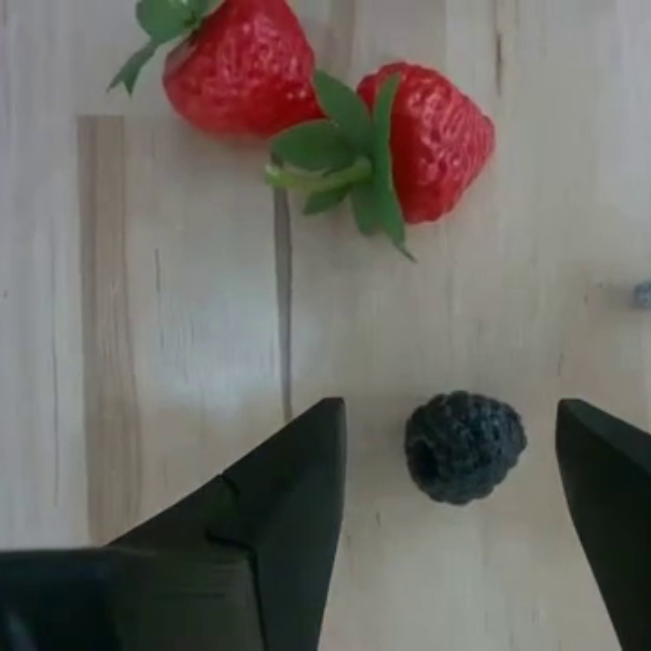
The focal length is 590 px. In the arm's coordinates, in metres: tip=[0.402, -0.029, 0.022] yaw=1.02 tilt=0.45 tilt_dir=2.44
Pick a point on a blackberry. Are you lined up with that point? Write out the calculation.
Blackberry: at (463, 445)
Where the gripper would land: (457, 418)
Offset right in the picture ≈ 0.001 m
Offset up in the picture ≈ -0.005 m
Picture right, in the arm's axes = (cos(yaw), sin(yaw)) = (cos(1.02), sin(1.02)) = (0.523, 0.852)
Picture up, in the arm's axes = (-sin(yaw), cos(yaw)) = (-0.852, 0.523)
Move = offset right × picture right + offset up × picture up = 0.001 × (0.523, 0.852) + (-0.005) × (-0.852, 0.523) = (0.005, -0.002) m
Goal = tip + move = (0.402, -0.029) + (0.005, -0.002) = (0.407, -0.031) m
Length of the move = √(0.005² + (-0.002)²) = 0.005 m
Lined up (within 0.02 m)? 0.005 < 0.02, so yes
